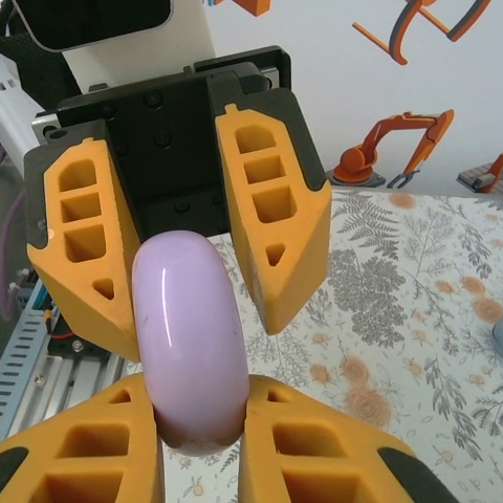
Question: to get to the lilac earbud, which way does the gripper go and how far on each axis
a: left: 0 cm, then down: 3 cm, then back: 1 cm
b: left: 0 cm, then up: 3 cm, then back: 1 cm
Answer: b: left: 0 cm, then up: 3 cm, then back: 1 cm

